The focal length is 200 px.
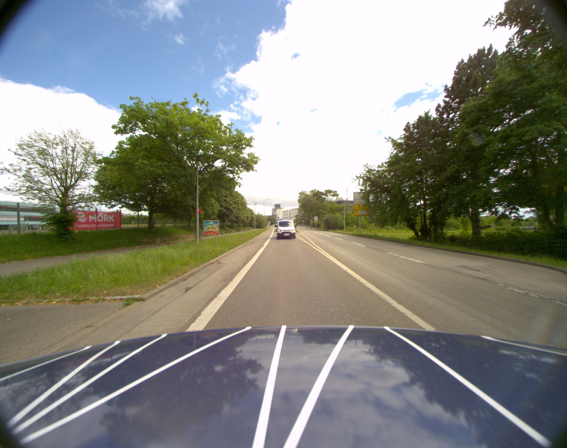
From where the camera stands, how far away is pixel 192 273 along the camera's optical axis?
6.65m

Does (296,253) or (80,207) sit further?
(80,207)

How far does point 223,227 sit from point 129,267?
140 ft

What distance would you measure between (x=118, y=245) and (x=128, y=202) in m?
7.60

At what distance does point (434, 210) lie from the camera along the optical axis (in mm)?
20418

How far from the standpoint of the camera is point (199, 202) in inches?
652

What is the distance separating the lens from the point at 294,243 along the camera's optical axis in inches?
663

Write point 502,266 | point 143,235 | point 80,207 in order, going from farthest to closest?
point 143,235 → point 80,207 → point 502,266

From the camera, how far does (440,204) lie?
18.8m

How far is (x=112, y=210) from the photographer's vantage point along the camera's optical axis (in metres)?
18.3

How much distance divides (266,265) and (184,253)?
3949 mm

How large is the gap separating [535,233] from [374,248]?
9.80 m

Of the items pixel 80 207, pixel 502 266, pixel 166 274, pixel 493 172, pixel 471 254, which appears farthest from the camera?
pixel 80 207

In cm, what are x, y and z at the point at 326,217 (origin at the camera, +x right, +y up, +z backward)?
(987, 199, -4659)

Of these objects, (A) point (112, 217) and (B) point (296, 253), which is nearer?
(B) point (296, 253)

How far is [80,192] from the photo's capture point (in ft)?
43.4

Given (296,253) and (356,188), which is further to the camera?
(356,188)

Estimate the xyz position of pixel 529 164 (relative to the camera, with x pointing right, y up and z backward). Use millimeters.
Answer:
(13349, 3343, -10838)

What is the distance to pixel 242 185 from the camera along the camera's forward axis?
1904cm

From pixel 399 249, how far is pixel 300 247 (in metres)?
6.32

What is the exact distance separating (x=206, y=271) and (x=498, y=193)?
16514 mm

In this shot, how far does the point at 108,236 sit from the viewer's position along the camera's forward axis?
1653 cm

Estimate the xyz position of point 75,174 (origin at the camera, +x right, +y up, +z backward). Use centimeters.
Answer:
(-1420, 352, -1353)
